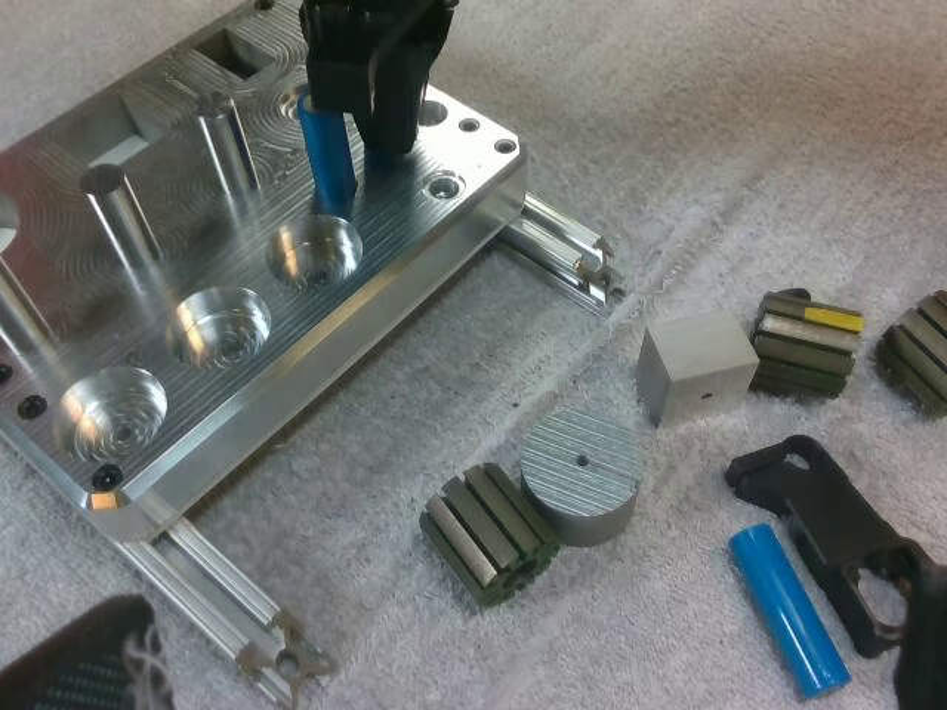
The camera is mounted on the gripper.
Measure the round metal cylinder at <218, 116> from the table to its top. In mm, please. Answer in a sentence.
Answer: I'd say 97 millimeters.
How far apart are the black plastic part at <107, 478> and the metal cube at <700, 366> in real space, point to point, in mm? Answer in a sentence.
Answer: I get 226 millimeters.
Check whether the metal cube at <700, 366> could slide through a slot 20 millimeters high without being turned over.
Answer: No
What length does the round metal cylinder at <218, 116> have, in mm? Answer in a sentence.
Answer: It comes to about 43 millimeters.
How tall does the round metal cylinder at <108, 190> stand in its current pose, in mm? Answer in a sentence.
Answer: I'd say 96 millimeters.
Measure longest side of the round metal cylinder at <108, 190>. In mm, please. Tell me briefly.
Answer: close to 42 millimeters
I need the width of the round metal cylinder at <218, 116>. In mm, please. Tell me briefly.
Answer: roughly 15 millimeters
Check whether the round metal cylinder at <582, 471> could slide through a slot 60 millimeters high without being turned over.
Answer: Yes
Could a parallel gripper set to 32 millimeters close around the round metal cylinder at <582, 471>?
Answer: No
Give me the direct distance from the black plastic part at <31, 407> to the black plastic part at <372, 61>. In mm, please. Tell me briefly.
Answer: ~174 millimeters
